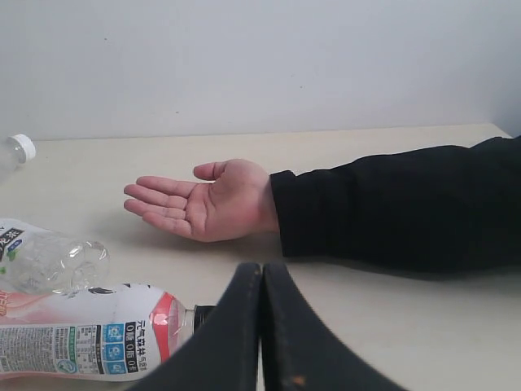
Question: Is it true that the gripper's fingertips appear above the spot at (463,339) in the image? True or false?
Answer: True.

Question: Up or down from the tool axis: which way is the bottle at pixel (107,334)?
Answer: In gripper coordinates, the vertical direction toward the bottle at pixel (107,334) is down.

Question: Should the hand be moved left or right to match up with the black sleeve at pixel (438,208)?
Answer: Hmm, right.

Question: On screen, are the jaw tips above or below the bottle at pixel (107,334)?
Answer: The jaw tips appear above the bottle at pixel (107,334) in the image.

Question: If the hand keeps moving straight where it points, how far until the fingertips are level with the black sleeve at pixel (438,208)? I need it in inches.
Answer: 7.9 inches ahead.

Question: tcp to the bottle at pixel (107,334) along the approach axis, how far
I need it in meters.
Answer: Estimated 0.099 meters.

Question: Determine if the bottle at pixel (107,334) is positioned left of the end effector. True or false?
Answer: True

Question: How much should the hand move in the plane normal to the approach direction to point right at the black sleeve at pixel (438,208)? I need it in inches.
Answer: You'd move 5.8 inches to the right and 2.6 inches down.

